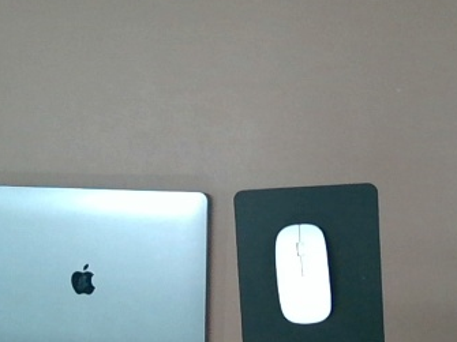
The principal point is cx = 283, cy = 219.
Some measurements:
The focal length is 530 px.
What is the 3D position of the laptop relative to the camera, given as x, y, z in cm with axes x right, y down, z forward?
(-23.6, 6.7, 63.1)

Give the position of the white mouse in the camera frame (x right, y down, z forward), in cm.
(2.0, 3.8, 58.7)

